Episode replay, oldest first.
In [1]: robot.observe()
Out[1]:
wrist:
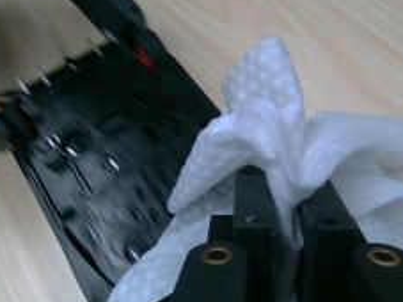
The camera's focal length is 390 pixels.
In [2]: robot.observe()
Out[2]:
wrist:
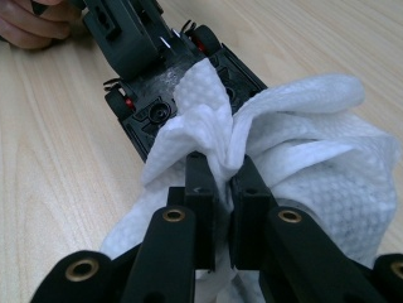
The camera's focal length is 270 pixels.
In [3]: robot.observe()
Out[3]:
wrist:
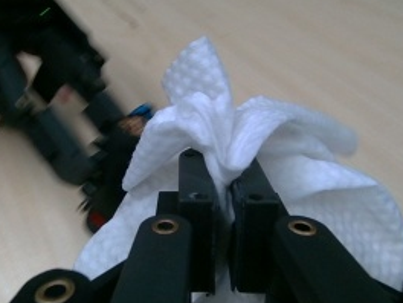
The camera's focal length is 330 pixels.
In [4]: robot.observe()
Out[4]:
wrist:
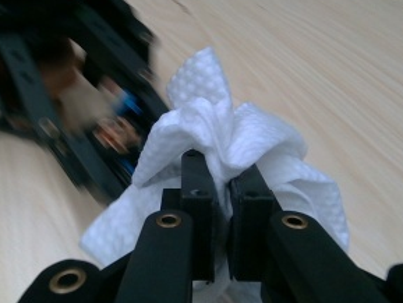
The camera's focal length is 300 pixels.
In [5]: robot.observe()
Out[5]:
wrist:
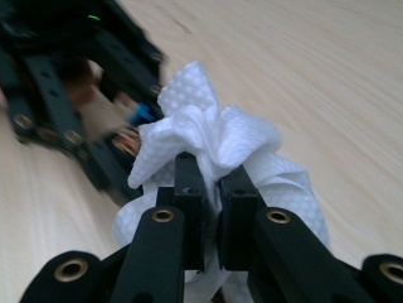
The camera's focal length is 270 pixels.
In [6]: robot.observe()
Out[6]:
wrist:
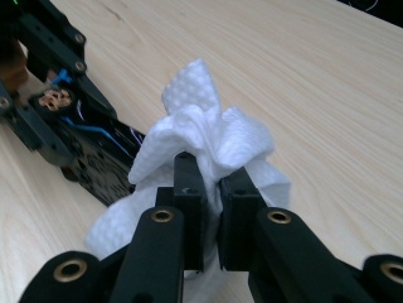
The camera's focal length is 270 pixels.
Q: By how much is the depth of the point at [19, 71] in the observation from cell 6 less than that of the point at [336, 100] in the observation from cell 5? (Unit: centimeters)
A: 6.1 cm
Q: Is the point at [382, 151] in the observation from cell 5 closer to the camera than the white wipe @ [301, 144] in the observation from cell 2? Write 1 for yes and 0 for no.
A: 0
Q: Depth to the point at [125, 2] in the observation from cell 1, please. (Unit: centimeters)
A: 16.6 cm
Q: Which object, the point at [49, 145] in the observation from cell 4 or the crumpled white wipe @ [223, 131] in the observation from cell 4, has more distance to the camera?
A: the point at [49, 145] in the observation from cell 4
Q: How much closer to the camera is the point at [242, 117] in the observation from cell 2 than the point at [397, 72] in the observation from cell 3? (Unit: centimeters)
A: 20.2 cm
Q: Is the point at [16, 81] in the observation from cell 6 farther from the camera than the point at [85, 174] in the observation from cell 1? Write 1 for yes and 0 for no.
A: 1
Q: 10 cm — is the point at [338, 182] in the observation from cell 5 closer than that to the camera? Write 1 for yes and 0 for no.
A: 0
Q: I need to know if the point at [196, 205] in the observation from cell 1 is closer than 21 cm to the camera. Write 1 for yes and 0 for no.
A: 1
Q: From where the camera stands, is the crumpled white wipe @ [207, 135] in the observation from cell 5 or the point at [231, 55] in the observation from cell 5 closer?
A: the crumpled white wipe @ [207, 135] in the observation from cell 5
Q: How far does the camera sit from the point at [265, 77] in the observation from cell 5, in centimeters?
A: 28.0 cm
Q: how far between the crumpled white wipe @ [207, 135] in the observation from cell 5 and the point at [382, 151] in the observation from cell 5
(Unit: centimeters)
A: 19.4 cm
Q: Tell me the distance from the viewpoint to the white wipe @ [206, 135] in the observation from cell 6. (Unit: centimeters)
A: 9.5 cm
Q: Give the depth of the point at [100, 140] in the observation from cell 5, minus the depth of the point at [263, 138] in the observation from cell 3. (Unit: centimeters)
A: 3.5 cm
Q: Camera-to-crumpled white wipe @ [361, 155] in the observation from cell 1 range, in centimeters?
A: 10.3 cm
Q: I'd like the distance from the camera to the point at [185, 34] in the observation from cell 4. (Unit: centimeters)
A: 30.1 cm
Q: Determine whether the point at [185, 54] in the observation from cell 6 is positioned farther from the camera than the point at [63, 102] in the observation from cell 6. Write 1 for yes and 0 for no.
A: 1
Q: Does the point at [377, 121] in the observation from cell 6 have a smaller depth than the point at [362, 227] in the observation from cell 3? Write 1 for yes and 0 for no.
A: 0
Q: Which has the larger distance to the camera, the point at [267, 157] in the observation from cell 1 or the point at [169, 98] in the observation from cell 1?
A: the point at [169, 98] in the observation from cell 1
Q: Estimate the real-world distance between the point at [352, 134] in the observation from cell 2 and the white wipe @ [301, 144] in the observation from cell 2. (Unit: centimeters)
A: 2.4 cm
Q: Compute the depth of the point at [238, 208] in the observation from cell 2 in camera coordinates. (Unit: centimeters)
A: 7.5 cm
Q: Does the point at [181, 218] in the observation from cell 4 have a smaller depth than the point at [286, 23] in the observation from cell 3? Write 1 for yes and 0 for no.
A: 1
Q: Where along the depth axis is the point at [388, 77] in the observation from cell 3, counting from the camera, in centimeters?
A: 29.5 cm
